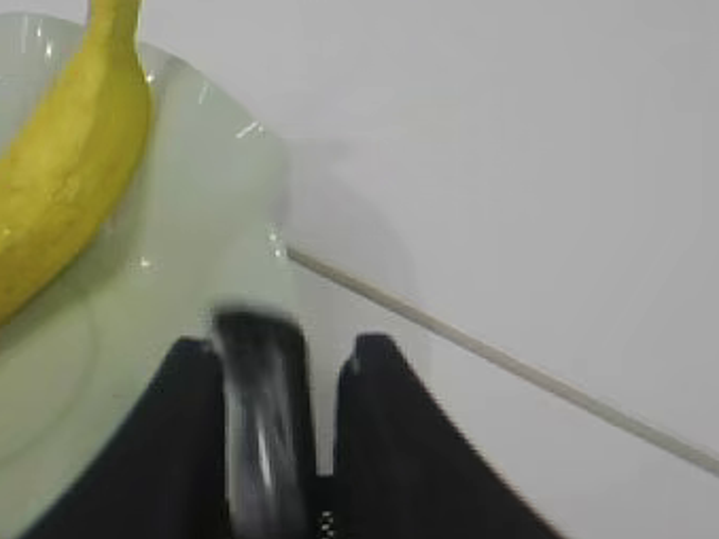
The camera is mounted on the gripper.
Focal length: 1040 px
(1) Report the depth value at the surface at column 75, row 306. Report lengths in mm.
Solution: 332
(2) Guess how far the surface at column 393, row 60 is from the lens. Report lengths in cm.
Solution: 43.5
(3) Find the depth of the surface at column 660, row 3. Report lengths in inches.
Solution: 18.5
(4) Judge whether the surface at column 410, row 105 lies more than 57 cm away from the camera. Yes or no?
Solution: no
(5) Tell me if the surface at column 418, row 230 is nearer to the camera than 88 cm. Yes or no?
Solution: yes
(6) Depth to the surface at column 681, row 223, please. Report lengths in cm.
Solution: 37.3
